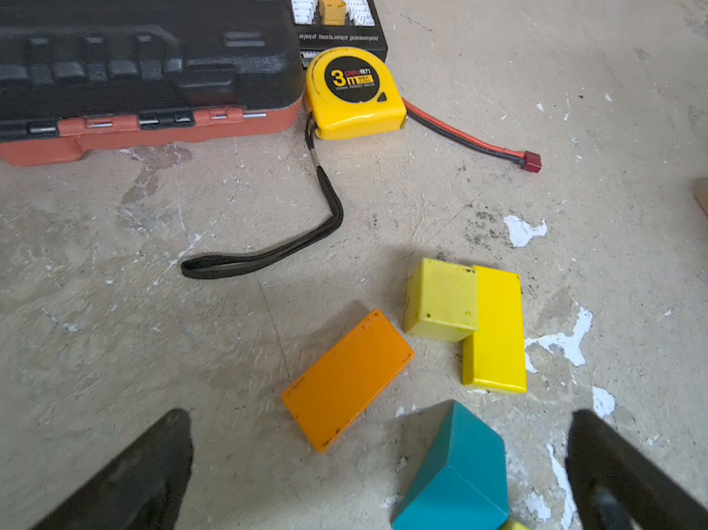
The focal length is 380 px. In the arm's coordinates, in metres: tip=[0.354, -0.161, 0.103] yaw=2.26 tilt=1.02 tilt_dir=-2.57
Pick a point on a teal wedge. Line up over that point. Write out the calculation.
Teal wedge: pixel (452, 477)
Spot straight below the gripper: (337, 449)
Error right in the image: about 0.044 m
Error up in the image: about -0.010 m
Image right, in the arm's axes = (cos(yaw), sin(yaw)) = (cos(2.26), sin(2.26)) = (-0.636, 0.772)
Image up, in the arm's axes = (-sin(yaw), cos(yaw)) = (-0.772, -0.636)
Move = error right * image right + error up * image up = 0.044 * (-0.636, 0.772) + (-0.010) * (-0.772, -0.636) = (-0.020, 0.040) m
Target = tip + move = (0.354, -0.161) + (-0.020, 0.040) = (0.334, -0.121) m
Length of the move = sqrt((-0.020)^2 + 0.040^2) = 0.045 m
Lined up already (within 0.02 m)? 0.045 >= 0.02, so no
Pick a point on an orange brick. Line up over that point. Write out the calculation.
Orange brick: pixel (346, 378)
Spot straight below the gripper: (337, 449)
Error right in the image: about 0.002 m
Error up in the image: about 0.026 m
Image right, in the arm's axes = (cos(yaw), sin(yaw)) = (cos(2.26), sin(2.26)) = (-0.636, 0.772)
Image up, in the arm's axes = (-sin(yaw), cos(yaw)) = (-0.772, -0.636)
Move = error right * image right + error up * image up = 0.002 * (-0.636, 0.772) + 0.026 * (-0.772, -0.636) = (-0.021, -0.015) m
Target = tip + move = (0.354, -0.161) + (-0.021, -0.015) = (0.333, -0.176) m
Length of the move = sqrt((-0.021)^2 + (-0.015)^2) = 0.026 m
Lined up already (within 0.02 m)? 0.026 >= 0.02, so no
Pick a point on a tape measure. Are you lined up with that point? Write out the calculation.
Tape measure: pixel (354, 95)
Spot straight below the gripper: (337, 449)
Error right in the image: about -0.001 m
Error up in the image: about 0.175 m
Image right, in the arm's axes = (cos(yaw), sin(yaw)) = (cos(2.26), sin(2.26)) = (-0.636, 0.772)
Image up, in the arm's axes = (-sin(yaw), cos(yaw)) = (-0.772, -0.636)
Move = error right * image right + error up * image up = -0.001 * (-0.636, 0.772) + 0.175 * (-0.772, -0.636) = (-0.134, -0.112) m
Target = tip + move = (0.354, -0.161) + (-0.134, -0.112) = (0.220, -0.273) m
Length of the move = sqrt((-0.134)^2 + (-0.112)^2) = 0.175 m
Lined up (within 0.02 m)? 0.175 >= 0.02, so no
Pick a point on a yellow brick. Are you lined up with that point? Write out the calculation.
Yellow brick: pixel (494, 329)
Spot straight below the gripper: (337, 449)
Error right in the image: about 0.077 m
Error up in the image: about 0.049 m
Image right, in the arm's axes = (cos(yaw), sin(yaw)) = (cos(2.26), sin(2.26)) = (-0.636, 0.772)
Image up, in the arm's axes = (-sin(yaw), cos(yaw)) = (-0.772, -0.636)
Move = error right * image right + error up * image up = 0.077 * (-0.636, 0.772) + 0.049 * (-0.772, -0.636) = (-0.087, 0.028) m
Target = tip + move = (0.354, -0.161) + (-0.087, 0.028) = (0.267, -0.133) m
Length of the move = sqrt((-0.087)^2 + 0.028^2) = 0.091 m
Lined up (within 0.02 m)? 0.091 >= 0.02, so no
